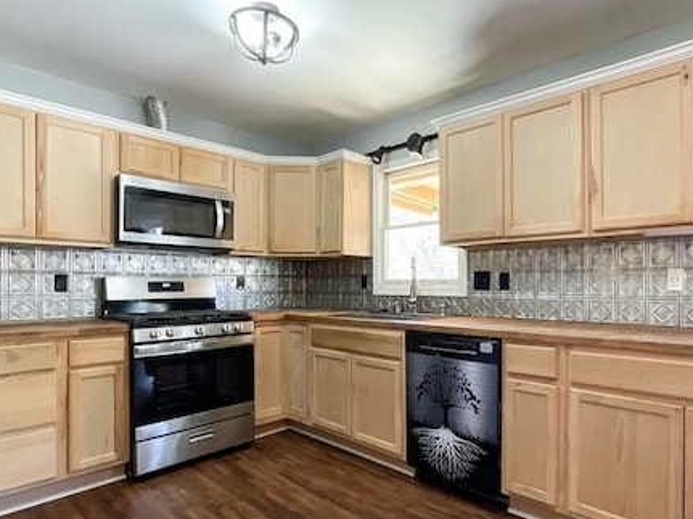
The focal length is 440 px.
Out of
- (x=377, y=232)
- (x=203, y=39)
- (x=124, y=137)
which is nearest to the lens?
(x=203, y=39)

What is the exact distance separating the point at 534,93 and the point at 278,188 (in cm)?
227

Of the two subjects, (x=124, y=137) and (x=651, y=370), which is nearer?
(x=651, y=370)

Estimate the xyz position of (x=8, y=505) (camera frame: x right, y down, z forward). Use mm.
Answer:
(-1732, 1293, 2492)

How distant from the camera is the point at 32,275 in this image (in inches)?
122

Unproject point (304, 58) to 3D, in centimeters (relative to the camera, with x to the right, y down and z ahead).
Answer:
(-23, -123, 282)

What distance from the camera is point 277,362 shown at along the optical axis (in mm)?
3532

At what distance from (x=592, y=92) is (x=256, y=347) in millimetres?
2785

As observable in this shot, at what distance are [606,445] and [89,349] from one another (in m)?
2.77

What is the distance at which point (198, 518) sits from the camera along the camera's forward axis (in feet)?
7.42

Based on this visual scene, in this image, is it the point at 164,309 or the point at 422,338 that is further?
the point at 164,309

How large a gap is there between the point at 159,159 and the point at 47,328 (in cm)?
134

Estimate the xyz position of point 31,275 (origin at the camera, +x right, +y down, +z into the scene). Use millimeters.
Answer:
(-1962, 116, 3089)

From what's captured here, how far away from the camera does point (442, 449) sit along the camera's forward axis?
2395 millimetres

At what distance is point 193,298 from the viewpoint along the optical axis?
12.2 ft

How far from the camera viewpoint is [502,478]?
2.11 m

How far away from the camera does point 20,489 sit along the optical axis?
2.47 meters

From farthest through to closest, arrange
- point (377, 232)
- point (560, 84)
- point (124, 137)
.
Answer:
point (377, 232) > point (124, 137) > point (560, 84)

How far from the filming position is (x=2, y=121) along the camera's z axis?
2.77 m

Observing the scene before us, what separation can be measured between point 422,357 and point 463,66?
186 centimetres

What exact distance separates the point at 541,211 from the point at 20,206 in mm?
2954

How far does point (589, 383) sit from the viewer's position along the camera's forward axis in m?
1.80

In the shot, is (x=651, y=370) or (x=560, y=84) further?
(x=560, y=84)
